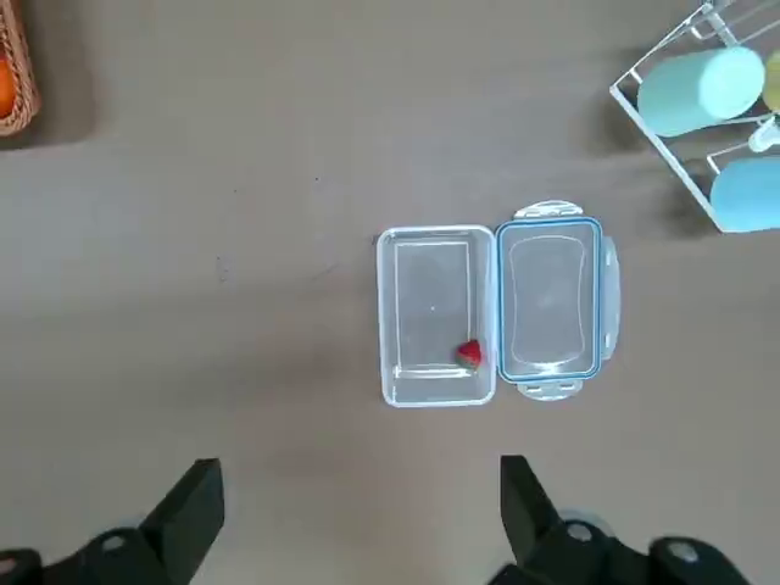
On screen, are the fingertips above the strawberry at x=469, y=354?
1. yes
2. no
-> 2. no
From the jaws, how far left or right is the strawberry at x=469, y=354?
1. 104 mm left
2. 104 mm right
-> 2. 104 mm right
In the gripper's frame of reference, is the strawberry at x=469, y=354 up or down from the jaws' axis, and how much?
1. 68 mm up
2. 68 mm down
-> 2. 68 mm down
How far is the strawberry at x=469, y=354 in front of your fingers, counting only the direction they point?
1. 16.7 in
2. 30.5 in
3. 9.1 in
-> 1. 16.7 in
